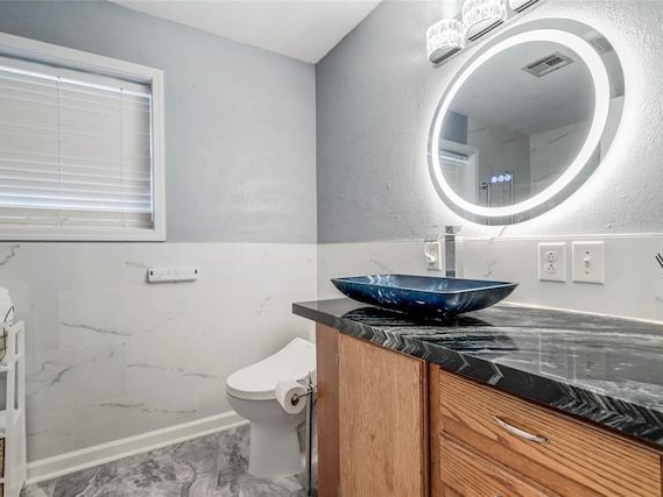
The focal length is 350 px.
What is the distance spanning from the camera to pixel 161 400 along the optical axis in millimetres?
1891

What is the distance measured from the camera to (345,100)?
2.11 metres

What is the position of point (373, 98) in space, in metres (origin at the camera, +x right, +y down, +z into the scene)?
(0.22, -0.81, 1.89)

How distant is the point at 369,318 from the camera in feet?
3.52

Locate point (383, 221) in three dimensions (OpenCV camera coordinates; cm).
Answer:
(27, -14, 182)

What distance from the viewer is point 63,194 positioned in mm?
1719

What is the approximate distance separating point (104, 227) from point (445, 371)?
1.79m

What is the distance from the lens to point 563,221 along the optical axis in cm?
112

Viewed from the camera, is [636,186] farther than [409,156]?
No

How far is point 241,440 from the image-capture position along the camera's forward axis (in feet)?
6.35

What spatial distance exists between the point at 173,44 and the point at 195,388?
194cm

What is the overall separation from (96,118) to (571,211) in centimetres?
216

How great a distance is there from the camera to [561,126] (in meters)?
1.15

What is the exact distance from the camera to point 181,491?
1.53 m

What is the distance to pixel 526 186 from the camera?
124 cm

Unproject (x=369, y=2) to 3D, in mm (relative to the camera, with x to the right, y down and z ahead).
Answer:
(200, -1288, 1835)

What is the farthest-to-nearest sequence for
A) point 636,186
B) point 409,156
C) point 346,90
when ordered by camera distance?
point 346,90 → point 409,156 → point 636,186

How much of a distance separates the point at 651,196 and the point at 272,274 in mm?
1808

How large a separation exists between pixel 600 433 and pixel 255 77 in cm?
231

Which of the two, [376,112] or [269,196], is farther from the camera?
[269,196]

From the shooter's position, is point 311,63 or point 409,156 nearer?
point 409,156

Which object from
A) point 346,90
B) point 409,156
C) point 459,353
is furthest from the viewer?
point 346,90

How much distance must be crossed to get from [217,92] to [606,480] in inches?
89.1
